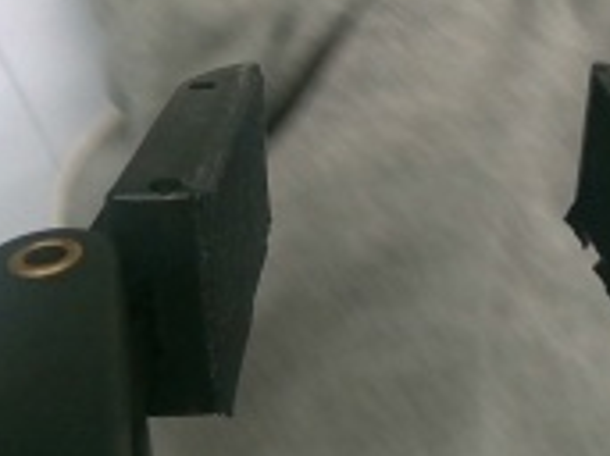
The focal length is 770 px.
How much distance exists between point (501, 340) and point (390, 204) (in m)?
0.04

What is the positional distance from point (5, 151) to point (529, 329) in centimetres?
11.5

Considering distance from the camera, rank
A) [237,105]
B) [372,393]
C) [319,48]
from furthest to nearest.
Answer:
1. [319,48]
2. [372,393]
3. [237,105]

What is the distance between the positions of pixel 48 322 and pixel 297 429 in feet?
0.30

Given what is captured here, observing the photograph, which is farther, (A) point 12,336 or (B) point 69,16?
(B) point 69,16

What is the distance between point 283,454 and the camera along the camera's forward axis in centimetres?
15.0

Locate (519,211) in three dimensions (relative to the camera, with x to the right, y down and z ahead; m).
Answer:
(0.047, -0.004, 0.164)

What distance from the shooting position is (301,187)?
0.543 feet

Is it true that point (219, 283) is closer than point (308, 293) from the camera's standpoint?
Yes

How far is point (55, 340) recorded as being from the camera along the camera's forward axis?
6.7 cm

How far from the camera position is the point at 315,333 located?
157 mm

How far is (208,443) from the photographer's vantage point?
0.15 m

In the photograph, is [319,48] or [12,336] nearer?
[12,336]

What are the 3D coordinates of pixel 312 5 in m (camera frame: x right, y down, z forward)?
(0.002, -0.052, 0.177)

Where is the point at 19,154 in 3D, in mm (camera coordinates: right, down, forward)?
(-59, -16, 167)

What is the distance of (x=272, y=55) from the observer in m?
0.17

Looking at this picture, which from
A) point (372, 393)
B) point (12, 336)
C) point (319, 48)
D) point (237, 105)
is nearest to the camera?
point (12, 336)

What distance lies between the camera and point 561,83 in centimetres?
17.2

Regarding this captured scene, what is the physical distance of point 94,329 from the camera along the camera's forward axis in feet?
0.22

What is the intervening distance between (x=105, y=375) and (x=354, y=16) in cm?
13.2

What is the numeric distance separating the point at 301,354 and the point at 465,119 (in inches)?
2.48

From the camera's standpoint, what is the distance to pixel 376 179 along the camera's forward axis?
0.17 m

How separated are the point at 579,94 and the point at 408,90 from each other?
0.04m
